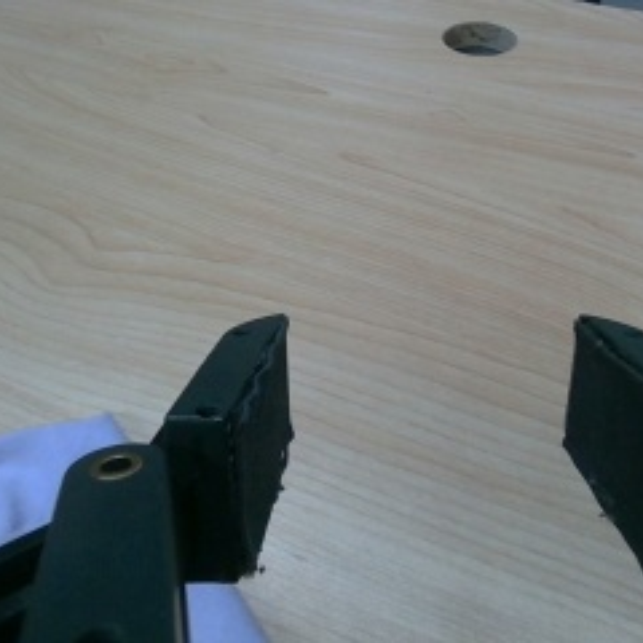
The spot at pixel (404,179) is 0.00 meters above the table.
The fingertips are 0.09 meters off the table.
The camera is 0.18 meters above the table.
